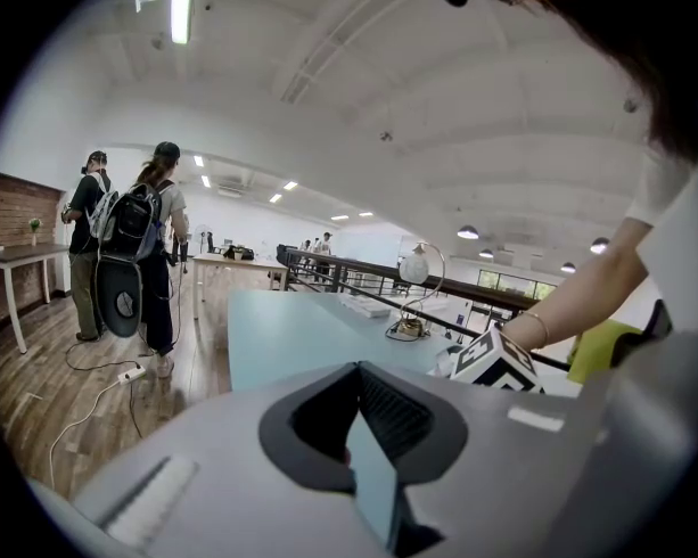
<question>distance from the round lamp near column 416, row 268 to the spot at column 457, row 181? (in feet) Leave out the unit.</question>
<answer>14.0</answer>
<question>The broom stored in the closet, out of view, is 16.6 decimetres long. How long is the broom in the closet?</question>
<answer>The broom in the closet is 16.6 decimetres long.</answer>
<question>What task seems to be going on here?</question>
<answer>Handling things at a table with hand-held grippers</answer>
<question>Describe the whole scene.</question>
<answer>This is a wide-angle view of a bright indoor space with a white ceiling and a wood-look floor. A light blue table with a lamp on it stands behind the gripper, and a person's arm reaches in from the right. On the left, two people wearing caps and backpacks stand near a table, with cables running across the floor.</answer>
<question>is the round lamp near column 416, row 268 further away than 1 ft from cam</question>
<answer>yes</answer>
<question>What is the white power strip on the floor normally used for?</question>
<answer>Plugging in electrical devices</answer>
